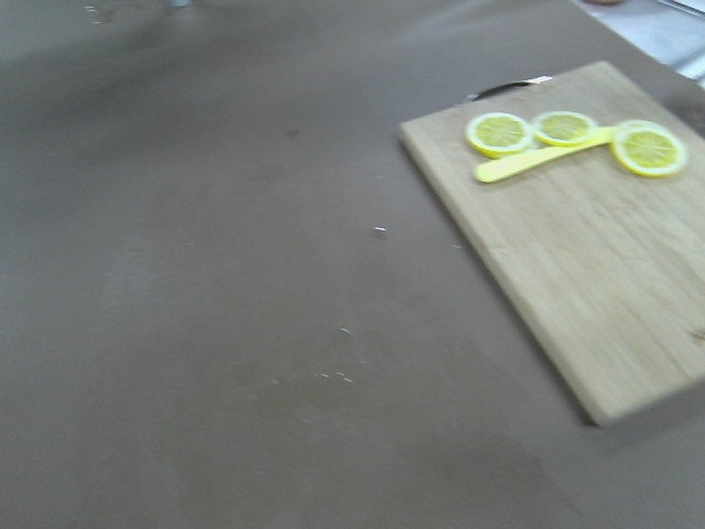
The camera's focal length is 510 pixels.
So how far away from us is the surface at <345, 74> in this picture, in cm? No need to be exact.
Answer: 58 cm
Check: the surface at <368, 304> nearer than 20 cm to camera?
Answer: no
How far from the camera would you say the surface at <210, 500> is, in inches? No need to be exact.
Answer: 13 in
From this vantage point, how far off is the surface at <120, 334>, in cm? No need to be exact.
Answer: 41 cm
